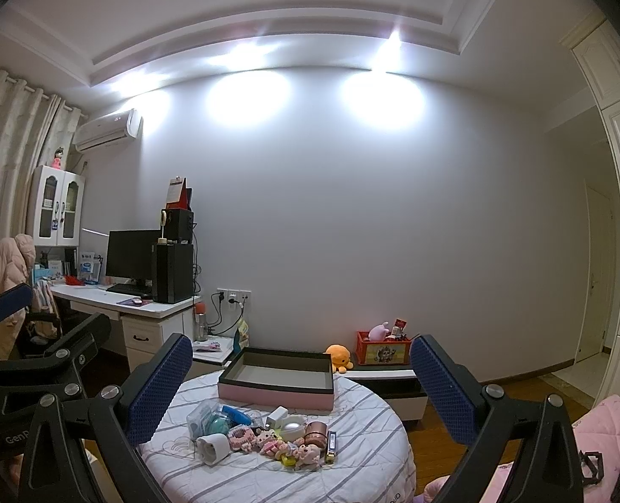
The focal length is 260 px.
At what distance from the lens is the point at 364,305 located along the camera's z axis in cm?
168.5

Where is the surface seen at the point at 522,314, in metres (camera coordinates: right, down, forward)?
(1.821, 0.512, 1.641)

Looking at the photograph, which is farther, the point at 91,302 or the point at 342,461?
the point at 91,302

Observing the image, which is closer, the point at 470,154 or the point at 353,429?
the point at 353,429

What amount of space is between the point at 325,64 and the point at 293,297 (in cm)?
181.9

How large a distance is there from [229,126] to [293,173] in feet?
2.09

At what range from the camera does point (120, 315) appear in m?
1.19

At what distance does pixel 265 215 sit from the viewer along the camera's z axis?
5.625ft

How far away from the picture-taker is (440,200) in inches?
66.41

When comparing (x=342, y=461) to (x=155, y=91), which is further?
(x=155, y=91)

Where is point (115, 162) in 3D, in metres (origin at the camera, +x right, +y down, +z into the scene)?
(-1.744, -0.836, 1.786)

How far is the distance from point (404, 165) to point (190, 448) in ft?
6.20

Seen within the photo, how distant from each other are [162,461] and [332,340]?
1.48 meters

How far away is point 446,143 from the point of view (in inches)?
66.57

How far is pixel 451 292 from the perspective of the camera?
5.481 ft

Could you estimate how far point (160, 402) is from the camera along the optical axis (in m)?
0.07

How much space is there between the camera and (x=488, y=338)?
5.411 ft

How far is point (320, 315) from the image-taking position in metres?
1.69

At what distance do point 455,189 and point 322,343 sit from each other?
4.801ft

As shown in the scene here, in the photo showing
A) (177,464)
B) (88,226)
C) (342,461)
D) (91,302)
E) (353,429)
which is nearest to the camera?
(177,464)

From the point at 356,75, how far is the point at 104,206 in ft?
7.88

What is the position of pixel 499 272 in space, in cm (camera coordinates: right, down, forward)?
(148.8, 14.3, 166.1)

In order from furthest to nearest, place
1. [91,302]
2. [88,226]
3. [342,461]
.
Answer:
[88,226] > [91,302] > [342,461]
